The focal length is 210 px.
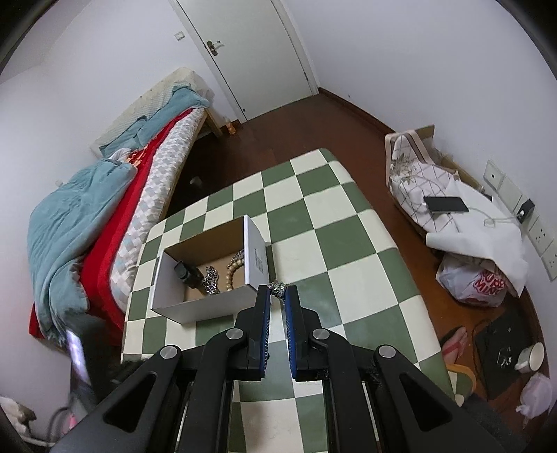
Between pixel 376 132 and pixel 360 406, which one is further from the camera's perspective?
pixel 376 132

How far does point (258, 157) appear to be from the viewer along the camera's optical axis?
1.502 m

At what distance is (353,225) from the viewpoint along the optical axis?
1.064 ft

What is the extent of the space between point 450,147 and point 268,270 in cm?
86.2

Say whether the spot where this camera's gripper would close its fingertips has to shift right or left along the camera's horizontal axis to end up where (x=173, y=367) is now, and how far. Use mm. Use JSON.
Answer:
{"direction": "left", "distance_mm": 34}

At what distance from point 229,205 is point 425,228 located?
57.7 centimetres

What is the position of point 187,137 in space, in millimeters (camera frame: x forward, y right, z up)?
(1197, -577, 641)

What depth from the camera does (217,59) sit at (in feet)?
5.022

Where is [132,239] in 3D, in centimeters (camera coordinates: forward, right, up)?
(58.2, -47.0, -0.9)

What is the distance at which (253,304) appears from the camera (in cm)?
29.0

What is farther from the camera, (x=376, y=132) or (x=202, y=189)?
(x=202, y=189)

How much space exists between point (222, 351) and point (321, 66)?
2.211m

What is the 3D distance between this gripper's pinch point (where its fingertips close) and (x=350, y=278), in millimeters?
178

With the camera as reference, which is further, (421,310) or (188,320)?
(188,320)

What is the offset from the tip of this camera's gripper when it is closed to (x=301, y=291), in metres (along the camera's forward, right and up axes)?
(0.164, 0.033, -0.040)

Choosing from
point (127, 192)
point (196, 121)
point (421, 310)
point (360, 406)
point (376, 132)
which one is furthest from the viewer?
point (196, 121)

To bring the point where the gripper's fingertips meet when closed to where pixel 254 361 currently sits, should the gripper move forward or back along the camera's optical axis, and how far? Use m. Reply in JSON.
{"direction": "back", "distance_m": 0.064}

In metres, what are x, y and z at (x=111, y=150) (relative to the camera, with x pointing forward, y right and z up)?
(1.800, -1.928, 1.012)

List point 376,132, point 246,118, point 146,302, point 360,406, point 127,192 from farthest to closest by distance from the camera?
point 246,118 → point 376,132 → point 127,192 → point 146,302 → point 360,406

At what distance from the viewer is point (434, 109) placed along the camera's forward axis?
0.580 meters

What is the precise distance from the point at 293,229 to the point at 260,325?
29.1 cm

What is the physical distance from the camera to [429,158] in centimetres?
64.0

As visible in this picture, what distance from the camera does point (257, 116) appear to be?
2118mm

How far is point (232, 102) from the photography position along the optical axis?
1.942 metres

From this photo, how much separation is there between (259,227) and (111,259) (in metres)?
0.489

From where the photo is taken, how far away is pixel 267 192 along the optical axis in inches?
17.84

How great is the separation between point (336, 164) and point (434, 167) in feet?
1.711
